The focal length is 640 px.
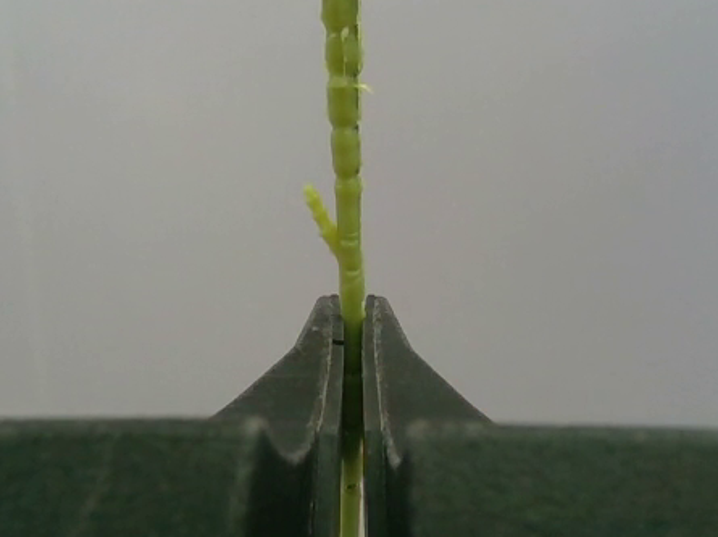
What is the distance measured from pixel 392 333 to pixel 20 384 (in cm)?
62.9

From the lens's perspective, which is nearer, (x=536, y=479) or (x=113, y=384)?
(x=536, y=479)

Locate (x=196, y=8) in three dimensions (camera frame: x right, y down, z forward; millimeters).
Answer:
(-131, -208, 496)

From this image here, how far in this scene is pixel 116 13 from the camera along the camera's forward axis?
514 millimetres

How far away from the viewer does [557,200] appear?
0.457 metres

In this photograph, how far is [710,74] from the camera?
0.412 m

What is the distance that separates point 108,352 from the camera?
1.956ft

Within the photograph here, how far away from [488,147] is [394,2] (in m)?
0.127

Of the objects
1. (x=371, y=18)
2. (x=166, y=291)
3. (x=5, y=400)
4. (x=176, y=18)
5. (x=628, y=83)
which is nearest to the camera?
(x=628, y=83)

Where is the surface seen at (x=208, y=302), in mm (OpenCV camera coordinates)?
(-130, 29, 554)

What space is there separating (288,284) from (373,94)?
170mm

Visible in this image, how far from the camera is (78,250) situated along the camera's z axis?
579mm

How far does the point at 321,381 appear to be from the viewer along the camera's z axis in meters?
0.095

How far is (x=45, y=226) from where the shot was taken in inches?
22.94

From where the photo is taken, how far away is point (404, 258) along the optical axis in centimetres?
49.8

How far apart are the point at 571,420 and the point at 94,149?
0.455 metres

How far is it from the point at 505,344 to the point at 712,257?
6.18 inches

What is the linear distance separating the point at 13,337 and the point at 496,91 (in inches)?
20.09

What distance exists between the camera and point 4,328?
624mm

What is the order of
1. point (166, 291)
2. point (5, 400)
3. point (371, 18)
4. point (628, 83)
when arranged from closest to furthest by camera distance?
1. point (628, 83)
2. point (371, 18)
3. point (166, 291)
4. point (5, 400)

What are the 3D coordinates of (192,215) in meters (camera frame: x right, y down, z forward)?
(-0.141, -0.046, 0.539)

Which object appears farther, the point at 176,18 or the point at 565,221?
the point at 176,18
